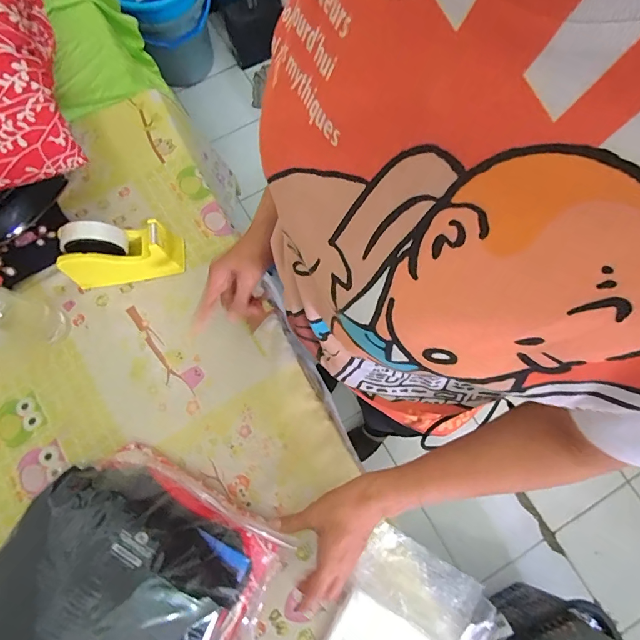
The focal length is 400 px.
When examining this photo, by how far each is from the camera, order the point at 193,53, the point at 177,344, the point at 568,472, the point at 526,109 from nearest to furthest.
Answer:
the point at 526,109
the point at 568,472
the point at 177,344
the point at 193,53

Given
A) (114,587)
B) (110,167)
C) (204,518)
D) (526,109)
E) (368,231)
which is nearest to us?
(526,109)

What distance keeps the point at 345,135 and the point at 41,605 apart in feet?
1.57

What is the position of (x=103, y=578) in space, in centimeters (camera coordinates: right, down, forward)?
(-20.8, 24.8, 38.8)

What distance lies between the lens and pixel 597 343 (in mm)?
172

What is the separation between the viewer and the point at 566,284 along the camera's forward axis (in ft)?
0.55

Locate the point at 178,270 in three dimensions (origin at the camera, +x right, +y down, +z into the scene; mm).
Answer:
(-220, -76, 626)

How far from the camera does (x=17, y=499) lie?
54.1 cm

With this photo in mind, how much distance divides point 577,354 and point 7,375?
704 millimetres

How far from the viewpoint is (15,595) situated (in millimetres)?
374

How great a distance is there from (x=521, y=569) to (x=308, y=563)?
39.58 inches

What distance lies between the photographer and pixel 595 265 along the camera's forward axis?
15.7cm

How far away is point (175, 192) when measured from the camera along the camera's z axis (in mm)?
667

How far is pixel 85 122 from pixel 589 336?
2.664ft

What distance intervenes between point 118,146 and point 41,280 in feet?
0.85

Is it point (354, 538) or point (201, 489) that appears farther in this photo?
point (201, 489)

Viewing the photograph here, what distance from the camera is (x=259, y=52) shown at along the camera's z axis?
5.489ft

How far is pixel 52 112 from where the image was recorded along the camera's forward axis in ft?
1.64

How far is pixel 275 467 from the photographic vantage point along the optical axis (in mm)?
550

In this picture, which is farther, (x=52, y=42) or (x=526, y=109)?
(x=52, y=42)

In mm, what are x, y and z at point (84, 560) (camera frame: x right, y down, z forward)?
(-229, 233, 391)

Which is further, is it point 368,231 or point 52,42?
point 52,42

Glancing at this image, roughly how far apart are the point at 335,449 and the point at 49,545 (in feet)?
1.08
